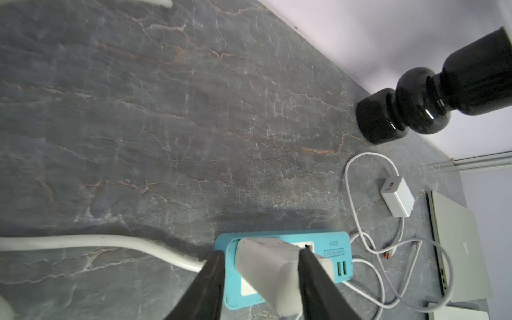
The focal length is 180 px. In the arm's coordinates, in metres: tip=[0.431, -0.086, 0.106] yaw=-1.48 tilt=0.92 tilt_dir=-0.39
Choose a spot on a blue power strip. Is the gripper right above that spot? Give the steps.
Blue power strip: at (329, 243)
Spot straight below the gripper: (208, 242)
Offset right in the image ≈ 0.123 m
Offset up in the image ≈ -0.005 m
Image right, in the arm's axes = (cos(yaw), sin(yaw)) = (cos(-1.48), sin(-1.48)) = (0.091, -0.996)
Image up, in the arm's axes = (-sin(yaw), cos(yaw)) = (0.996, 0.091)
Move = offset right × image right + offset up × image up = 0.123 × (0.091, -0.996) + (-0.005) × (0.996, 0.091) = (0.006, -0.123) m
Goal = tip + move = (0.431, -0.086) + (0.006, -0.123) = (0.437, -0.209) m
Length of the move = √(0.006² + (-0.123)²) = 0.123 m
Lined up (within 0.02 m)? 0.123 ≥ 0.02, so no
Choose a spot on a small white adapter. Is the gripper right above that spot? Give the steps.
Small white adapter: at (399, 199)
Spot straight below the gripper: (208, 242)
Offset right in the image ≈ 0.319 m
Offset up in the image ≈ 0.049 m
Image right, in the arm's axes = (cos(yaw), sin(yaw)) = (cos(-1.48), sin(-1.48)) = (0.091, -0.996)
Image up, in the arm's axes = (-sin(yaw), cos(yaw)) = (0.996, 0.091)
Move = offset right × image right + offset up × image up = 0.319 × (0.091, -0.996) + 0.049 × (0.996, 0.091) = (0.078, -0.313) m
Goal = tip + move = (0.431, -0.086) + (0.078, -0.313) = (0.509, -0.399) m
Length of the move = √(0.078² + (-0.313)²) = 0.323 m
Lined up (within 0.02 m)? 0.323 ≥ 0.02, so no
